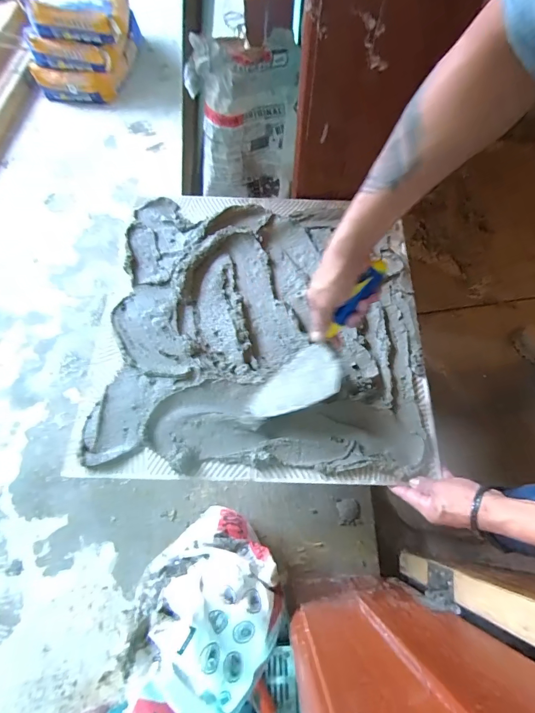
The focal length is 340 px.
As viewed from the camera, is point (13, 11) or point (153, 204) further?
point (13, 11)

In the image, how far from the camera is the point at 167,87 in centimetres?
138.6

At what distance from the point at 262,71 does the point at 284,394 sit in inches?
22.85

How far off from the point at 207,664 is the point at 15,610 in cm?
50.5

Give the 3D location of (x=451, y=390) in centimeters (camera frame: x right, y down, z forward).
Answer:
(60.7, 10.9, 111.9)

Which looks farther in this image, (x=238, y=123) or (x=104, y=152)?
(x=104, y=152)

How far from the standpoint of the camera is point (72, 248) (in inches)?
42.42

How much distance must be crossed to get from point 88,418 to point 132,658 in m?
0.334

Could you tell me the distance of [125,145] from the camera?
47.43 inches

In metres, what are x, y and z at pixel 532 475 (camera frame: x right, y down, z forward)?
(0.747, 0.334, 0.954)

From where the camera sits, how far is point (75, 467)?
543 millimetres

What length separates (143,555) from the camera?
78.0 centimetres

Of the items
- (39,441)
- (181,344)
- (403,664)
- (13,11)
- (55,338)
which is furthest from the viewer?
(13,11)

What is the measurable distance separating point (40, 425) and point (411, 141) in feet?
3.143

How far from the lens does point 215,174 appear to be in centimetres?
75.5

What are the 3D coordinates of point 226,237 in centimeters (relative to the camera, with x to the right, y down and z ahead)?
(-8.2, -23.9, 68.5)

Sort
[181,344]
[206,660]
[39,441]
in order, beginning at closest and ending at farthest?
[206,660] → [181,344] → [39,441]

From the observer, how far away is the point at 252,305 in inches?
25.66

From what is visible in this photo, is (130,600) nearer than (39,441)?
Yes

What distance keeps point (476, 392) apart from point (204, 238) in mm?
969

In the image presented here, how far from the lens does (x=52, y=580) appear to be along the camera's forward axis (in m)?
0.750

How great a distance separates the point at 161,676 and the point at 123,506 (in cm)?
40.0

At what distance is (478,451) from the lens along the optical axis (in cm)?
102.4
